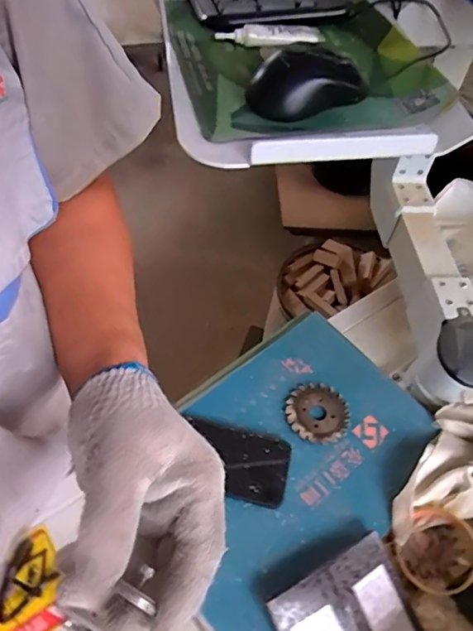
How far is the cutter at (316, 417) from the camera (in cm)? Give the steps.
Opposite edges: (284, 413), (349, 413)
Physical size across the view ≈ 7.9 cm
Apparent size = 349 - 284 = 65 px
Focal length ≈ 510 px
Distance = focal length * physical size / apparent size = 510 * 7.9 / 65 = 62.0 cm
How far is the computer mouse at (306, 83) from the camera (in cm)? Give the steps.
Opposite edges: (246, 103), (357, 68)
Physical size across the view ≈ 9.3 cm
Apparent size = sqrt((357 - 246)^2 + (103 - 68)^2) = 116 px
Distance = focal length * physical size / apparent size = 510 * 9.3 / 116 = 40.9 cm
